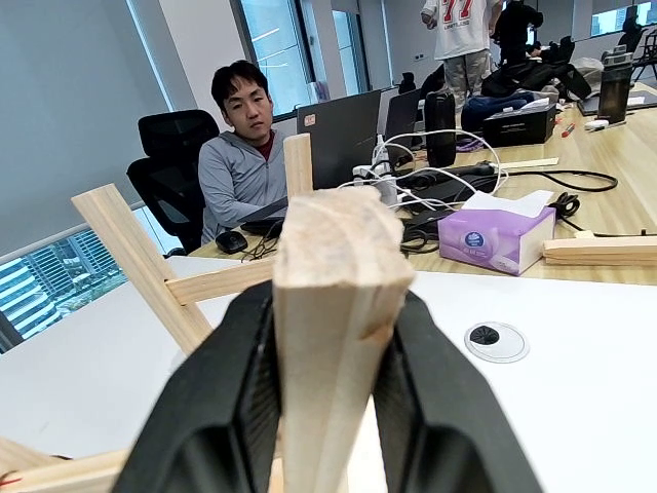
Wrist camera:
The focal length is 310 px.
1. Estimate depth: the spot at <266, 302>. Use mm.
74 millimeters
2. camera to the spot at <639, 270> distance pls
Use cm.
34.6 centimeters
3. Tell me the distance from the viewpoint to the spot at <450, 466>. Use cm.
5.5 centimeters
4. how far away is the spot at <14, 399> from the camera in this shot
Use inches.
15.6 inches
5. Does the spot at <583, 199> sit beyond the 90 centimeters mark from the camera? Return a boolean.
False
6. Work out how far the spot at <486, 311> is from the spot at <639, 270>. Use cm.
18.2 centimeters
